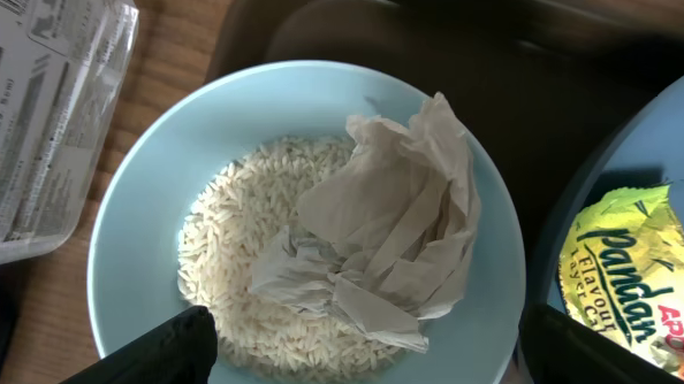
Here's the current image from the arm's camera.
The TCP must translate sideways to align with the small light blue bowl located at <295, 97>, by 0.8 in to the left.
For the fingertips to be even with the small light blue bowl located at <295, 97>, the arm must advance 1.8 in.
